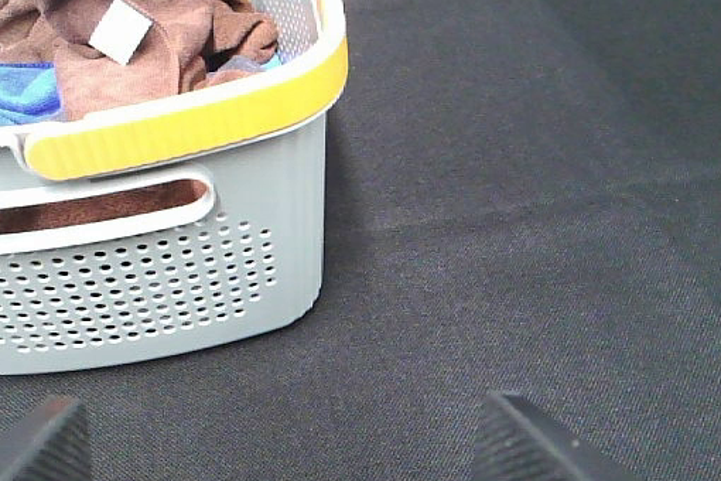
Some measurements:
If the image were mirrored left to right before planning, on which side, left or right, would the grey cloth at [532, 190] appear?
Left
As a diptych made by cutting this image in two, which panel shows the part of the basket at [215, 270], right or left?
Left
